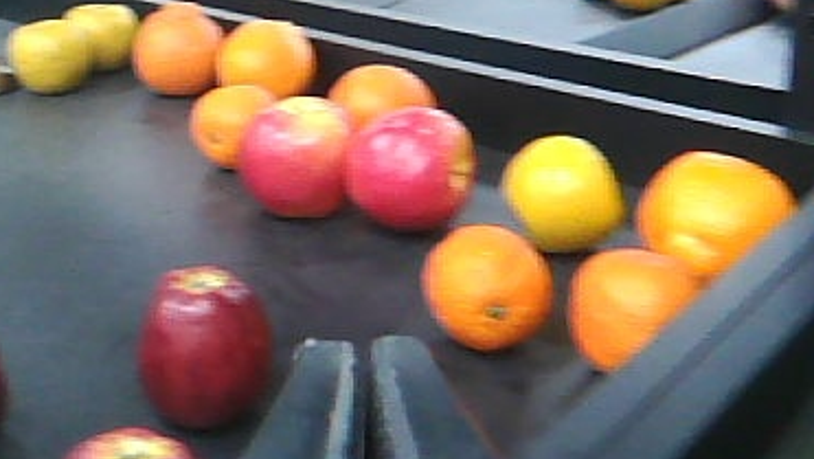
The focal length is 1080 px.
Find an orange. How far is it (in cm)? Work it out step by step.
Position in the image: (488, 284)
Opposite edges: (446, 238), (530, 336)
Apparent span = sqrt((530 - 446)^2 + (336 - 238)^2) = 129 px
Physical span ≈ 7.6 cm
Depth = focal length * physical span / apparent span = 1080 * 7.6 / 129 = 63.6 cm
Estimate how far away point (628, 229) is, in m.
0.812
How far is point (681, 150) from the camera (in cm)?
86.2
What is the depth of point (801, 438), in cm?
56.2
